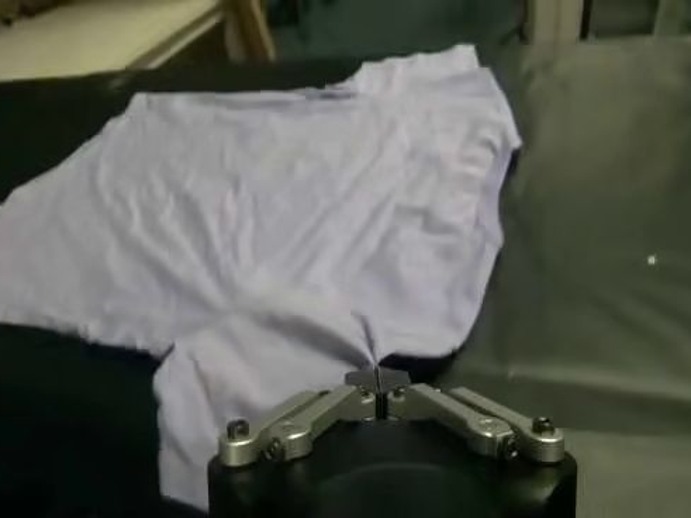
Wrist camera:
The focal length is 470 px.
Give the depth of the spot at (x=690, y=384) relative to the camera.
Approx. 252 millimeters
From this vantage point, how far off is the spot at (x=527, y=176)?
Approx. 420 millimeters
Check: the spot at (x=78, y=459) nearer than 700 millimeters to camera?
Yep
Is distance camera to the spot at (x=635, y=71) smaller than 310 millimeters?
Nope
Which one's further back, the spot at (x=598, y=72) or the spot at (x=588, y=179)?
The spot at (x=598, y=72)
Estimate the camera's range to the spot at (x=558, y=235).
Approx. 358 millimeters
Kindly provide the distance between the spot at (x=598, y=72) and the spot at (x=588, y=179).
Approx. 216 millimeters
